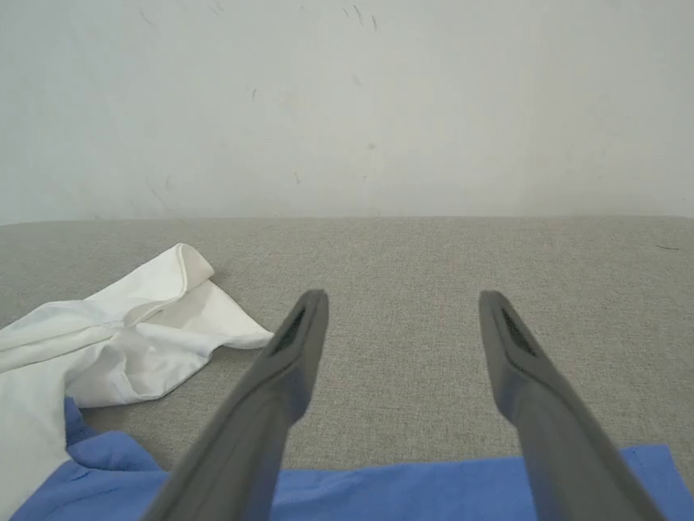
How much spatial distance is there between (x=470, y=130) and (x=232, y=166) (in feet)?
1.220

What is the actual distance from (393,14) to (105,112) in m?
0.469

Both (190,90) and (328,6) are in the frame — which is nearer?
(328,6)

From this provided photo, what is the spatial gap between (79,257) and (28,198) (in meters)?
0.451

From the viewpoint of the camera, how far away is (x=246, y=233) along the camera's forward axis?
0.492m

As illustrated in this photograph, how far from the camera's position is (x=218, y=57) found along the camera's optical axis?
54.6cm

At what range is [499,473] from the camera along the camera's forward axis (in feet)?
0.690

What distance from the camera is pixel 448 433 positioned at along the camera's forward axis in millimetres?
239

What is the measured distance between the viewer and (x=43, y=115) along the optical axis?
2.247ft

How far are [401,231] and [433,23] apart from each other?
0.249m

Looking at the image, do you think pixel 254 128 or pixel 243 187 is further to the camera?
pixel 243 187

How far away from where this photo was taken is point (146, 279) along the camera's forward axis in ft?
1.235

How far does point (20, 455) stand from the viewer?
0.799ft

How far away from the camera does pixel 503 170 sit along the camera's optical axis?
0.537 m

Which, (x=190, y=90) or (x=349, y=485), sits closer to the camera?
(x=349, y=485)

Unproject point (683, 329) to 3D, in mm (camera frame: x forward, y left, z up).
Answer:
(271, -257, -54)

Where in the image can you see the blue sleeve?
(407, 497)

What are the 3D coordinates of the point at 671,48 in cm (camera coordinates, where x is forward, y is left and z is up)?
(39.2, -36.8, 24.3)
